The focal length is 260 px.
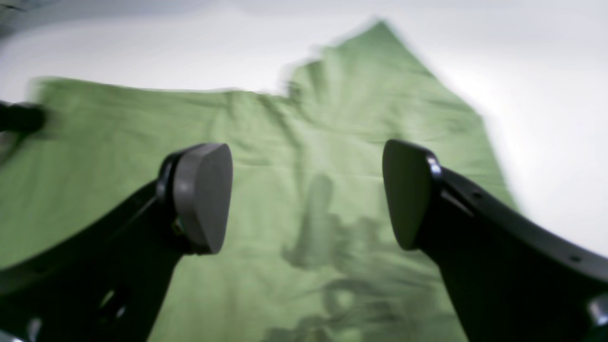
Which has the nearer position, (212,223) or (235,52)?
(212,223)

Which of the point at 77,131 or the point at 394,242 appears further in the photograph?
the point at 77,131

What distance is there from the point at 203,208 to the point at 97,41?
54.9 centimetres

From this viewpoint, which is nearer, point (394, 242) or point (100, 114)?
point (394, 242)

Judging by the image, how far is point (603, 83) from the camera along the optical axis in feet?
1.008

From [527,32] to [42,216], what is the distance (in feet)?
2.190

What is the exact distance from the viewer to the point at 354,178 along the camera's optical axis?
29.0 cm

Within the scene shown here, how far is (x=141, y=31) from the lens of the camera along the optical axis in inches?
17.45

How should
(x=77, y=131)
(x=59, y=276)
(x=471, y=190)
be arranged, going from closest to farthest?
(x=59, y=276) < (x=471, y=190) < (x=77, y=131)

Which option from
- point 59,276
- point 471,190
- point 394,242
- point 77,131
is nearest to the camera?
point 59,276

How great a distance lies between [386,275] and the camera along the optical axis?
0.253m

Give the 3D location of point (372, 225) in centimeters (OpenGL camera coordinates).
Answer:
(7.0, -5.7, -27.1)

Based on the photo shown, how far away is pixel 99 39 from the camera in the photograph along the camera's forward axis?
0.448 metres

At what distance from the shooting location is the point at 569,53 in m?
0.328

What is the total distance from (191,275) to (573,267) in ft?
0.969

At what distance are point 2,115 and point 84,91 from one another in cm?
10.3

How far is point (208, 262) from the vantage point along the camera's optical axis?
27.4cm

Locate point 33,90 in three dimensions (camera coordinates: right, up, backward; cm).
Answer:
(-43.6, 13.0, -41.1)

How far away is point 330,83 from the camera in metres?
0.345

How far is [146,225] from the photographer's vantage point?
69mm

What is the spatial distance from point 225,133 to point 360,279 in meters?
0.233

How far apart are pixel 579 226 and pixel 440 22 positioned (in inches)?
11.77

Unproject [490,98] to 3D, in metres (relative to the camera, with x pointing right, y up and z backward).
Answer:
(0.226, 0.089, -0.314)
